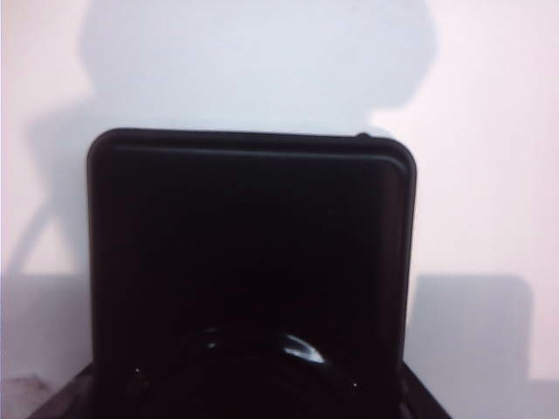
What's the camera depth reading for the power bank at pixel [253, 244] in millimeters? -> 82
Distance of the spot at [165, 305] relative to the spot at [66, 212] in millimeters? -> 37
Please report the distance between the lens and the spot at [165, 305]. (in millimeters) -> 84
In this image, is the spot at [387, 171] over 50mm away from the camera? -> Yes.
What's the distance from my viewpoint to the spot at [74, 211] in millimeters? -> 98
